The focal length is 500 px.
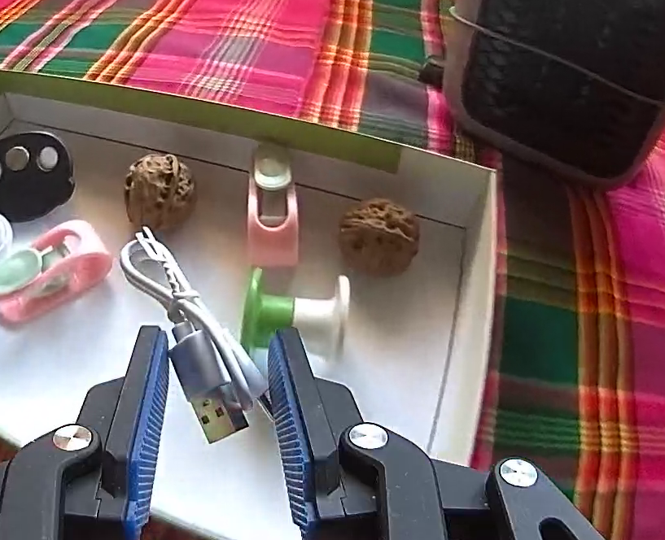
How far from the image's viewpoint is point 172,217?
17.9 cm

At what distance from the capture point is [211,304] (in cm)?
17.7

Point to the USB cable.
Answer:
(197, 330)

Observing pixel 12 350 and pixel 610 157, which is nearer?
pixel 12 350

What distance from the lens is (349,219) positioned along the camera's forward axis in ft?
0.59

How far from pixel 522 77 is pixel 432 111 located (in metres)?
0.06

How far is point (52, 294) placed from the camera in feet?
0.53

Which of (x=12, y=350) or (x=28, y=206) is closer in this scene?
(x=12, y=350)

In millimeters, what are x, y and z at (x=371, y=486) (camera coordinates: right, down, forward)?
(8, 36, 79)

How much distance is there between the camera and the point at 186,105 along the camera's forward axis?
0.624 ft

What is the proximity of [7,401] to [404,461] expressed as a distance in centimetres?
13.7

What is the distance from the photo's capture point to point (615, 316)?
196 millimetres

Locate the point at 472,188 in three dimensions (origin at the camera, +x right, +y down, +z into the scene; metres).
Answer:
(0.056, -0.030, 0.190)

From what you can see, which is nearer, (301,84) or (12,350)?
(12,350)

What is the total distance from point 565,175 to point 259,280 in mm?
169

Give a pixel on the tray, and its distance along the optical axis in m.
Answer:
(478, 241), 0.182 m

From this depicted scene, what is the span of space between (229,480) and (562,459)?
0.382 ft

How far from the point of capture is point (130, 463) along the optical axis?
0.241 ft

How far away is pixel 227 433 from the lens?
11.2 centimetres
